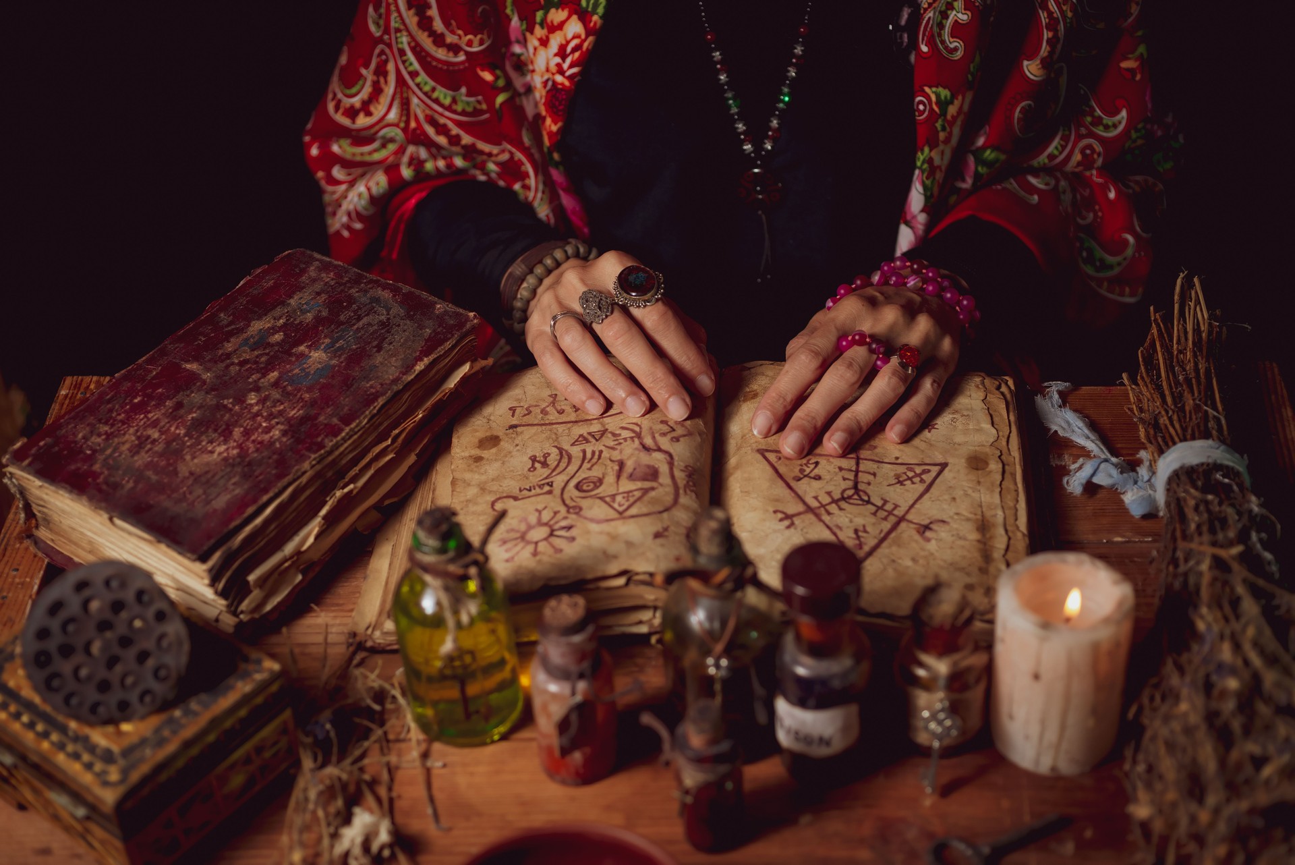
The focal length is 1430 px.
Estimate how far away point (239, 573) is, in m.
0.755
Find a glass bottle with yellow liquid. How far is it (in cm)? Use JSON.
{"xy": [456, 637], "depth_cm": 69.5}
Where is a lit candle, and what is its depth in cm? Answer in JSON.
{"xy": [1059, 662], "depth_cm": 66.1}
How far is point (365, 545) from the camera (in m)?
0.842
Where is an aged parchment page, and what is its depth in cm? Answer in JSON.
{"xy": [886, 495], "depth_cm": 81.1}
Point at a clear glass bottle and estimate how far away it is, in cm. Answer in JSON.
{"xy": [722, 635], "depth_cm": 67.8}
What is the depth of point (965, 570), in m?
0.765
